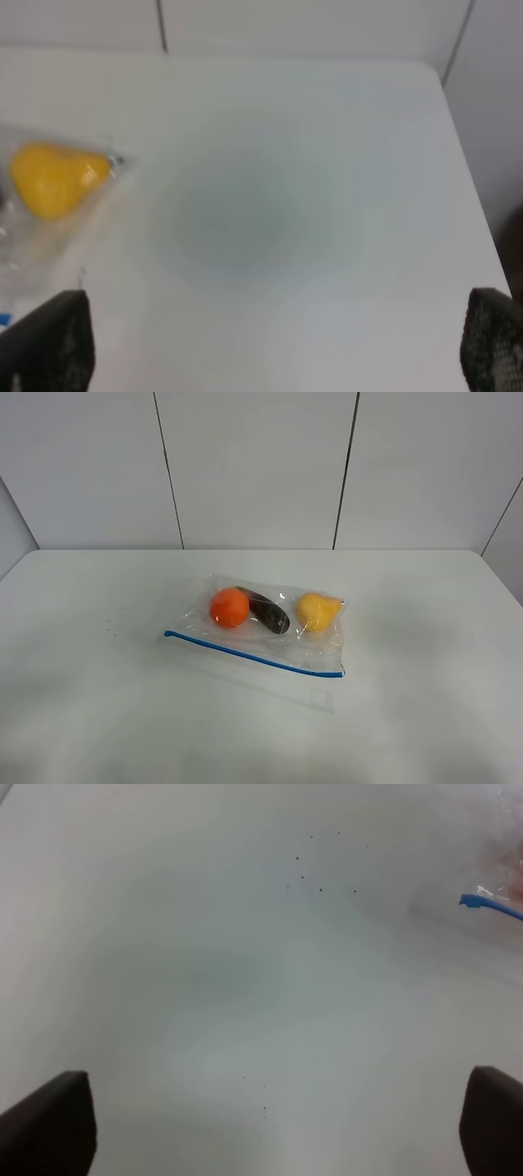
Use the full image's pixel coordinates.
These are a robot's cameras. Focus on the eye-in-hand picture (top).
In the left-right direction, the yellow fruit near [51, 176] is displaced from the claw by 21.1 cm left.
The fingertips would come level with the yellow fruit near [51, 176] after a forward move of 36.9 cm.
